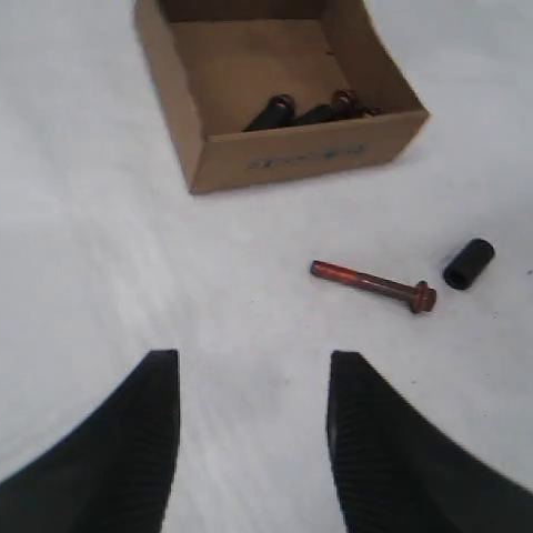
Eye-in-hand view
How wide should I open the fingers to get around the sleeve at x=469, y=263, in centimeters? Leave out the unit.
1.8
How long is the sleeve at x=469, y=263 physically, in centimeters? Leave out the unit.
3.7
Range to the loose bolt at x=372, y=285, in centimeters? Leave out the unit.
31.5
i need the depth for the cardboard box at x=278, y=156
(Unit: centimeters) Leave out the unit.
32.4
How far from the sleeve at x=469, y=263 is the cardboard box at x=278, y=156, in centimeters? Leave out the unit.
13.2
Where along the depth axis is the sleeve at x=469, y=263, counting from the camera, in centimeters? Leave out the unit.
33.2
